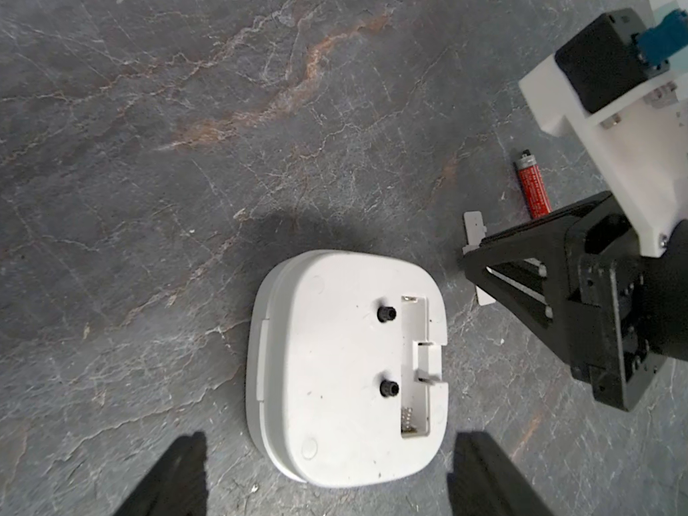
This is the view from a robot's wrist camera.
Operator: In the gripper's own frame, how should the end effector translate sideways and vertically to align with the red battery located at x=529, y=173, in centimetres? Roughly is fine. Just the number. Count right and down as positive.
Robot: 15, 4
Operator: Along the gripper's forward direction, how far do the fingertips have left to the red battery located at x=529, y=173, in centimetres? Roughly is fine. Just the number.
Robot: 24
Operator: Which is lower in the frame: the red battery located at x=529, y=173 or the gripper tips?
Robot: the gripper tips
